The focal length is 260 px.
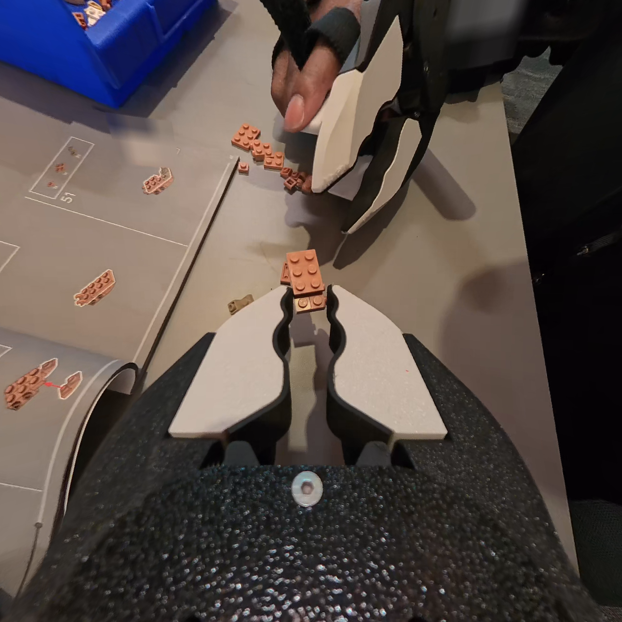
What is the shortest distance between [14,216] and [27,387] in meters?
0.133

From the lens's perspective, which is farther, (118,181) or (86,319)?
(118,181)

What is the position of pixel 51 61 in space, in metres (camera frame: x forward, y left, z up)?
(0.189, 0.188, 0.181)

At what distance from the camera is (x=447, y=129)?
0.269 meters

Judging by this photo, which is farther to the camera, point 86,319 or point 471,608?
point 86,319

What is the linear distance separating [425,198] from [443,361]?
14.7 cm

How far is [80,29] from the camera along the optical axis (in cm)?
15.7

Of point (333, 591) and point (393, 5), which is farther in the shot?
point (393, 5)

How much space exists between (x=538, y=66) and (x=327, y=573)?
282.7 cm

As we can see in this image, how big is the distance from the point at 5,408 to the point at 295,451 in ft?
0.464

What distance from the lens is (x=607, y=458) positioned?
199 millimetres

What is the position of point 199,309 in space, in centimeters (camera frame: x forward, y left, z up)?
(18.0, 7.7, 0.1)

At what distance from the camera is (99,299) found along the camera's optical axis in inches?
6.61

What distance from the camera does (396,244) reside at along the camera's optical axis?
219 millimetres

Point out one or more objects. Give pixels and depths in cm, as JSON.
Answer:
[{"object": "small brown brick assembly", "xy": [305, 274], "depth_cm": 13.8}, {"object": "blue bin", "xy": [84, 43], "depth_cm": 16.5}, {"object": "grey instruction booklet", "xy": [101, 235], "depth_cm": 18.1}, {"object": "grey table", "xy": [420, 303], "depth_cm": 20.7}]

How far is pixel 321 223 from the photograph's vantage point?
0.704ft

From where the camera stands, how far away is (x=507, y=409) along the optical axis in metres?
0.191

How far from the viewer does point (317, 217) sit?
215 millimetres
